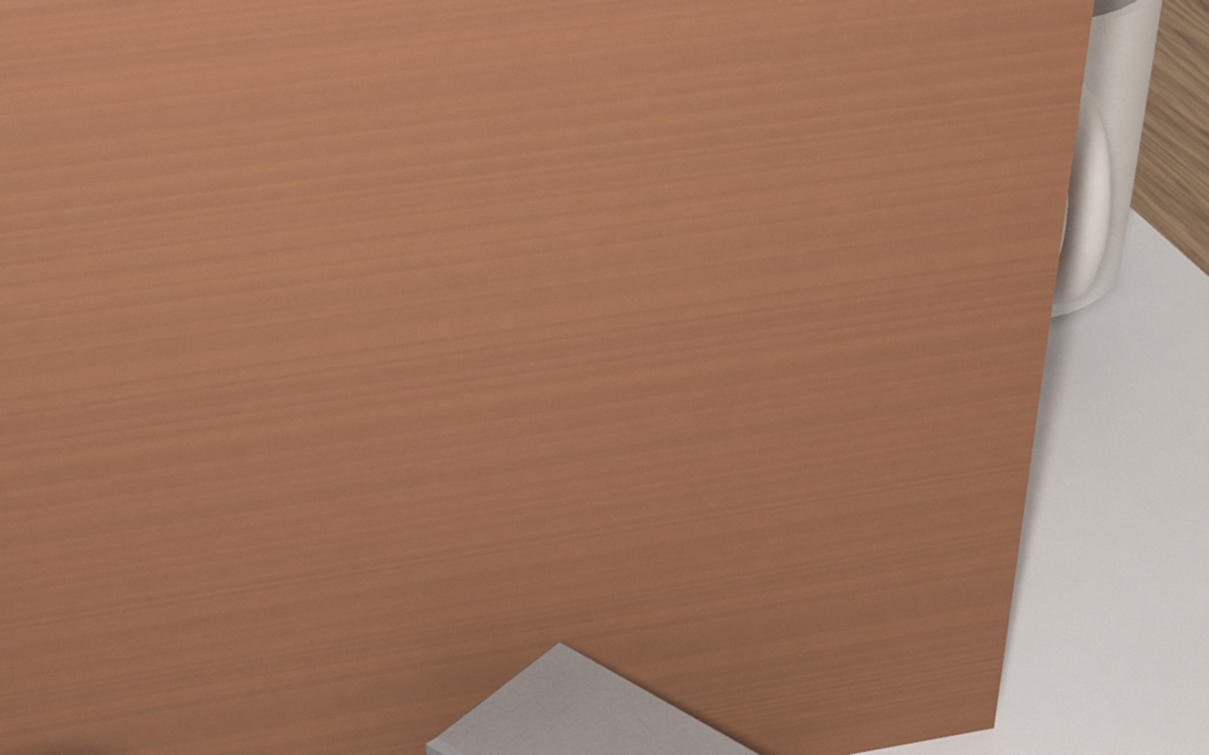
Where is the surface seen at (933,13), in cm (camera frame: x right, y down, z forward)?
(5.3, -5.9, 36.1)

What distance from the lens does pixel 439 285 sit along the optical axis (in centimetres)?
36.6

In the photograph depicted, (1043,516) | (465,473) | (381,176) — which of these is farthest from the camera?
(1043,516)

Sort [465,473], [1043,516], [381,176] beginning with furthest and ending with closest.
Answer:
1. [1043,516]
2. [465,473]
3. [381,176]

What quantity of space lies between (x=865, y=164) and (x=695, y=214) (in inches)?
1.18

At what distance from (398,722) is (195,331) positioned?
0.314 ft

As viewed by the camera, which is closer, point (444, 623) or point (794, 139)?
point (794, 139)

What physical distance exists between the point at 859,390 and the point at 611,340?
4.9 centimetres

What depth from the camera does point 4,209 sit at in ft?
1.112

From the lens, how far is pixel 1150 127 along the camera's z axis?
6.605ft

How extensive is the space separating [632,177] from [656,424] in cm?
5.0

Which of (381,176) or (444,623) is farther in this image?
(444,623)

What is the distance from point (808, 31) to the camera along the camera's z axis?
1.171ft

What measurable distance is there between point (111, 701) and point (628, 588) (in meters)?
0.095

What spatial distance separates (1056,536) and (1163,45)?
5.682ft

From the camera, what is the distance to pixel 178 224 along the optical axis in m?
0.348

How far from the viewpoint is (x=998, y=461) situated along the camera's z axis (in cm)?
41.9

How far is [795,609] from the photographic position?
1.399 feet

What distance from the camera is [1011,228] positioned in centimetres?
38.9

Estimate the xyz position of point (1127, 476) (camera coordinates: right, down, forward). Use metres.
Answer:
(0.124, 0.023, 0.530)

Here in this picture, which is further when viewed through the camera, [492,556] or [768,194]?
[492,556]

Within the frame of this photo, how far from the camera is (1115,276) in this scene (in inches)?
23.54

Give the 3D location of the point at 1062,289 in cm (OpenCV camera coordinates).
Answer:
(11.0, -2.1, 54.1)
